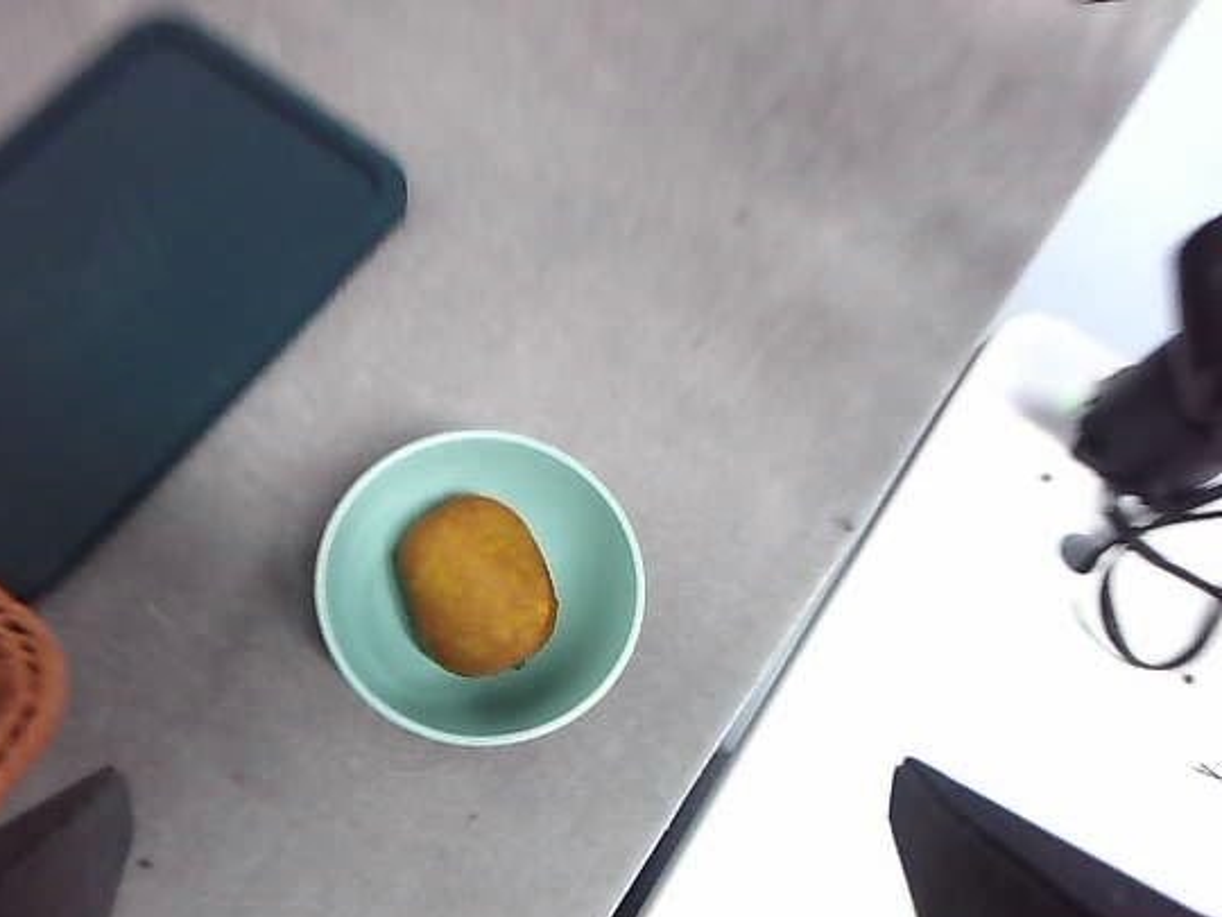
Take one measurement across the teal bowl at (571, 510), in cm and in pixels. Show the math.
True span ≈ 12.0 cm
Opposite edges: (479, 431), (479, 743)
Apparent span = 743 - 431 = 312 px
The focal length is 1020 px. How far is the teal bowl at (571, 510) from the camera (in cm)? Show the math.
Depth = focal length * true span / apparent span = 1020 * 12.0 / 312 = 39.2 cm
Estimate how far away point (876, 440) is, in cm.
47.1
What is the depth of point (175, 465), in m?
0.433
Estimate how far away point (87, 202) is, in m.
0.467
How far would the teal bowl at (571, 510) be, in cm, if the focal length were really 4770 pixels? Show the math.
Depth = focal length * true span / apparent span = 4770 * 12.0 / 312 = 183.5 cm
